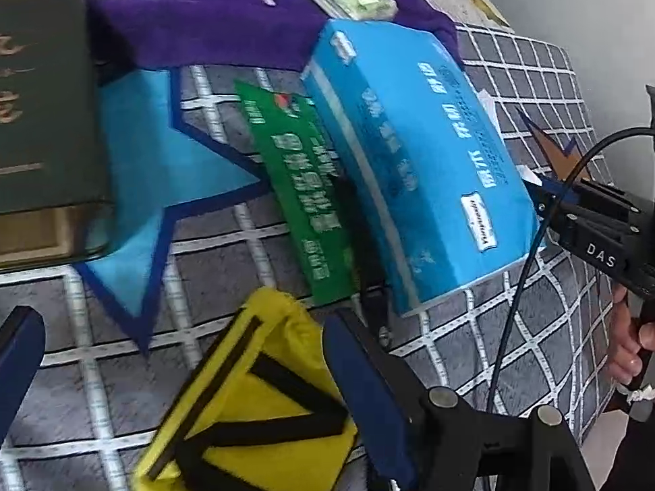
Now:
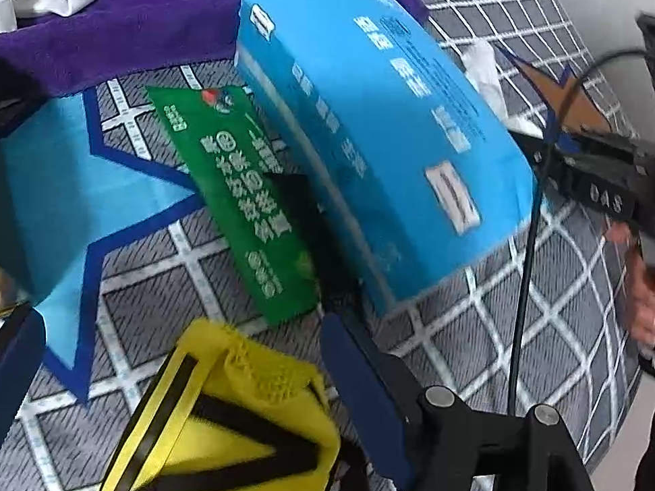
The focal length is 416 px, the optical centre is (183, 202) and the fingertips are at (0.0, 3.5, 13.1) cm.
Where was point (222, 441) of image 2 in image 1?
[270, 399]
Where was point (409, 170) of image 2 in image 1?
[448, 194]
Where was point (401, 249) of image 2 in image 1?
[434, 254]
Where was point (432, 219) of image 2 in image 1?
[462, 234]
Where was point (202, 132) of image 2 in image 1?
[274, 130]
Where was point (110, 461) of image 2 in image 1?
[168, 408]
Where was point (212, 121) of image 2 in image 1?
[282, 121]
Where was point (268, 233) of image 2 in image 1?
[321, 226]
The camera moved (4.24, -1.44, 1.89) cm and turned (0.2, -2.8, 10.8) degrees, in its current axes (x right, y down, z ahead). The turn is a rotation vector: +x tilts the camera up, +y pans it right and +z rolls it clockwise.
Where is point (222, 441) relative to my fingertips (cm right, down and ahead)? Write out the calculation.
Same point in image 1: (270, 399)
Lens distortion: too large to triangulate
Depth ≈ 12.7 cm
Right of the camera ≈ 1.4 cm
Down from the camera ≈ 8.3 cm
Offset = (right, down, depth) - fingertips = (1.4, 8.3, 12.7) - (0.0, 3.5, 13.1) = (1.4, 4.8, -0.4) cm
If I closed now, would that point be between the fingertips? no
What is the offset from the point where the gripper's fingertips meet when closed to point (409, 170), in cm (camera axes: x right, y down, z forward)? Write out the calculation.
Same point in image 1: (448, 194)
Lens distortion: too large to triangulate
Depth ≈ 13.5 cm
Right of the camera ≈ 8.2 cm
Down from the camera ≈ -1.2 cm
Offset = (right, down, depth) - fingertips = (8.2, -1.2, 13.5) - (0.0, 3.5, 13.1) = (8.2, -4.7, 0.4) cm
If I closed now, would that point be between the fingertips? no
